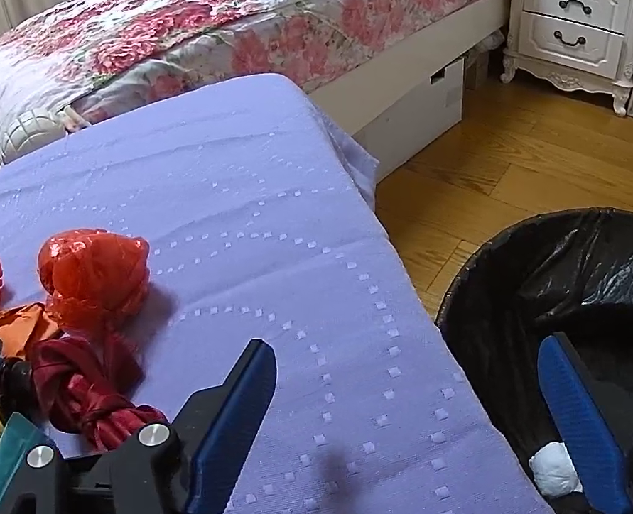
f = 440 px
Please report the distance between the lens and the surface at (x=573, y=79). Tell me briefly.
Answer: In camera coordinates, the surface at (x=573, y=79) has a depth of 1.35 metres.
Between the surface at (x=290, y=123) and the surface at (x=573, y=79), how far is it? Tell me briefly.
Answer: distance from the surface at (x=573, y=79) to the surface at (x=290, y=123) is roughly 1.56 metres
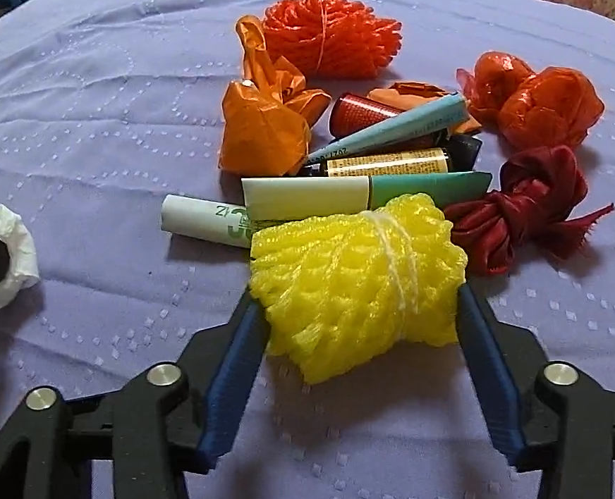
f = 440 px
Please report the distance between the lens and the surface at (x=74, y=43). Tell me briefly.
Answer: In camera coordinates, the surface at (x=74, y=43) has a depth of 0.32 metres.
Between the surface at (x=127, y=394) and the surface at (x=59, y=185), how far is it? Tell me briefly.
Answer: distance from the surface at (x=59, y=185) to the surface at (x=127, y=394) is roughly 0.18 metres
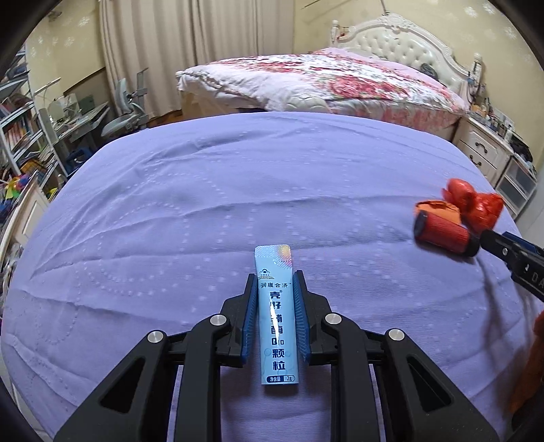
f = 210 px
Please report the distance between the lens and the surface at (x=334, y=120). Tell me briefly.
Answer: In camera coordinates, the surface at (x=334, y=120) has a depth of 0.29 metres.
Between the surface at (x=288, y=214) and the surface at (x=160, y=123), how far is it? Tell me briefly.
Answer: distance from the surface at (x=160, y=123) to the surface at (x=288, y=214) is roughly 2.70 metres
